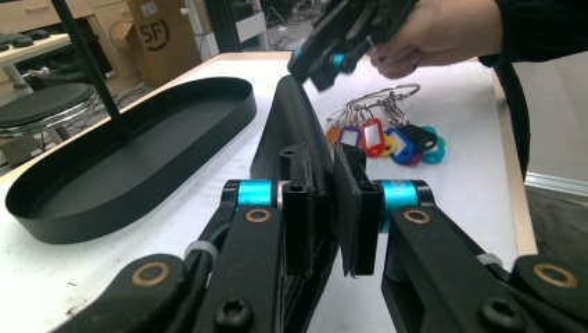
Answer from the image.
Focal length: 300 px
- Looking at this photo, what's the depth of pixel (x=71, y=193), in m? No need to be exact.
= 0.31
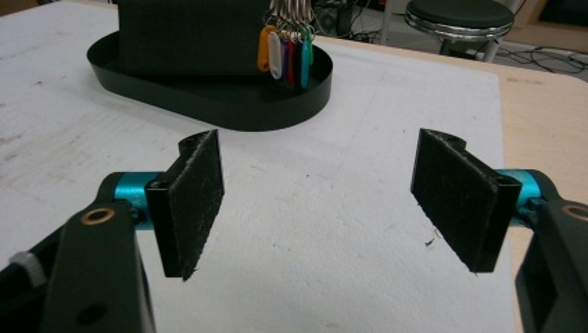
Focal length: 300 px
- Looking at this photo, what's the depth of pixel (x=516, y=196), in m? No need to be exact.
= 0.07
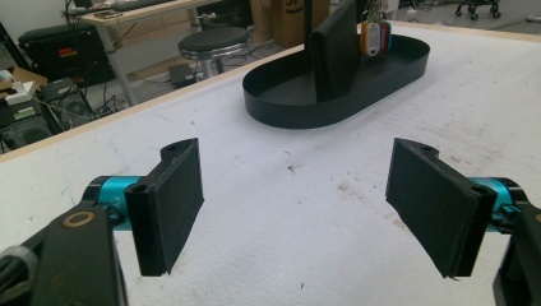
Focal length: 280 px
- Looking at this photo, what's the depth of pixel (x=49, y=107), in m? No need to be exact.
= 1.31
